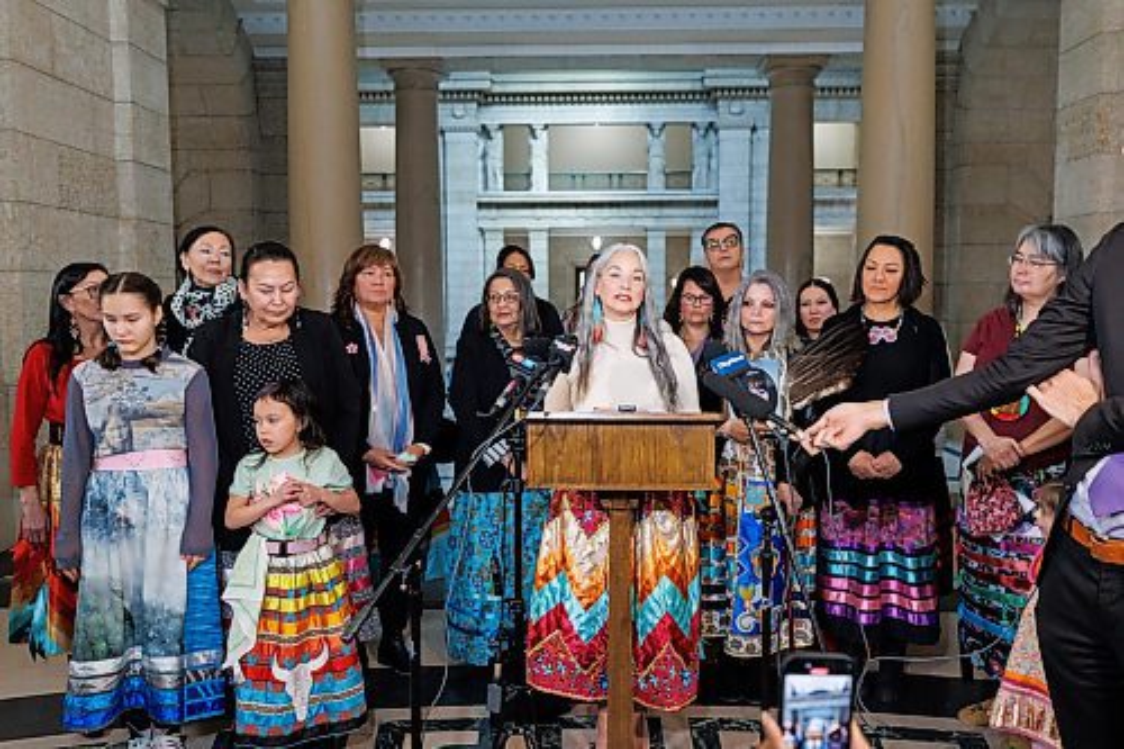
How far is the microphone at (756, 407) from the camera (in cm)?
236.5
